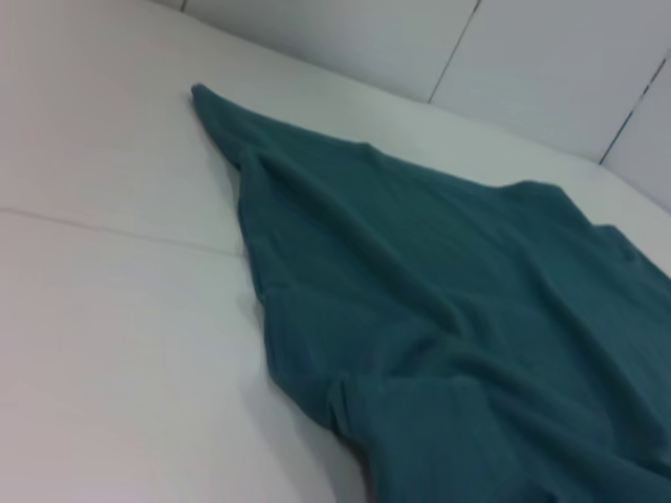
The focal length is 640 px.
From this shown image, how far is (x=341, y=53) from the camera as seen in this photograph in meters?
0.910

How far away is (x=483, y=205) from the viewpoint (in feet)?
2.027

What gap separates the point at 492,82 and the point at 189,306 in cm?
82.3

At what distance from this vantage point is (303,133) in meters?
0.584

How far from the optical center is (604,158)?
3.774 feet

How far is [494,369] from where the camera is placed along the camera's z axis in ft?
1.120

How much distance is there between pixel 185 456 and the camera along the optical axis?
232 millimetres

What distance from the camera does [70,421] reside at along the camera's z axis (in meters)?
0.224

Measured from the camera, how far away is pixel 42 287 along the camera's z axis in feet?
0.908

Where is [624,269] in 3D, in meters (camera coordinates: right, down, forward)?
(0.278, 0.013, 0.607)

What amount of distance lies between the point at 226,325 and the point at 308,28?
0.669 m

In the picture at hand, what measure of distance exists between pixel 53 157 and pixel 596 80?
93.6cm

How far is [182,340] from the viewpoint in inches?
11.19

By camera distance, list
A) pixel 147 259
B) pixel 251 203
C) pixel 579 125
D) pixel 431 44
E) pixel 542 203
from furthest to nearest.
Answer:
pixel 579 125 > pixel 431 44 > pixel 542 203 > pixel 251 203 > pixel 147 259

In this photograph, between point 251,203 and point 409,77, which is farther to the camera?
point 409,77

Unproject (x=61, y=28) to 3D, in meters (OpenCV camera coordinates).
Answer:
(-0.242, -0.206, 0.583)

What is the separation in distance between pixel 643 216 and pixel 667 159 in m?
0.192

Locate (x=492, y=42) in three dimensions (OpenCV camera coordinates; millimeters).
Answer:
(245, -322, 967)

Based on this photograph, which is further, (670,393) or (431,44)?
(431,44)

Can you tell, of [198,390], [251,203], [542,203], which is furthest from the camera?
[542,203]

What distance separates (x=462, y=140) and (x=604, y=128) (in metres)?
0.389

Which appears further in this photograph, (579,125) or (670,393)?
(579,125)

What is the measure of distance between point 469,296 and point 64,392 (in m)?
0.274
